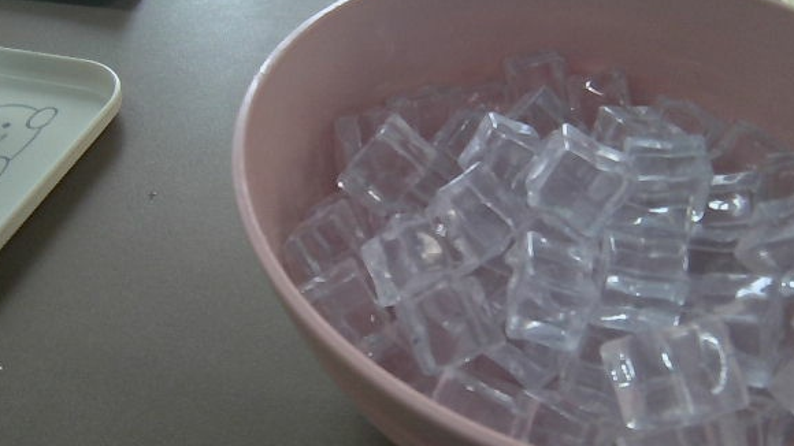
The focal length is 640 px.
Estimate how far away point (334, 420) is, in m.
0.22
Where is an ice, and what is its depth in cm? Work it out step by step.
Pixel: (579, 179)
Edges: (535, 156), (621, 205)
Size in the image = √((621 − 535)² + (205 − 156)²) = 99 px
Physical size ≈ 3.0 cm
Distance from the camera = focal length × physical size ÷ size in the image = 640 × 3.0 ÷ 99 = 19.4 cm
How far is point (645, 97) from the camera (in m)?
0.24
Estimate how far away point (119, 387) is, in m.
0.23
